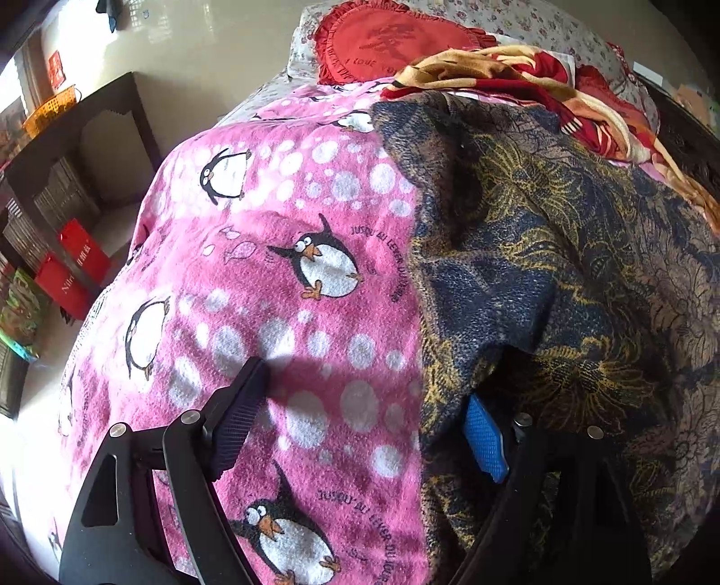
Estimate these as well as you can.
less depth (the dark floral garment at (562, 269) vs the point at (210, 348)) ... the dark floral garment at (562, 269)
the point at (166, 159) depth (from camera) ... 20.8 centimetres
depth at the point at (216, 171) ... 19.1 centimetres
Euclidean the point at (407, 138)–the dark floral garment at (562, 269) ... 9.5 centimetres
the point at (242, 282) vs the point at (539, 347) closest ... the point at (539, 347)
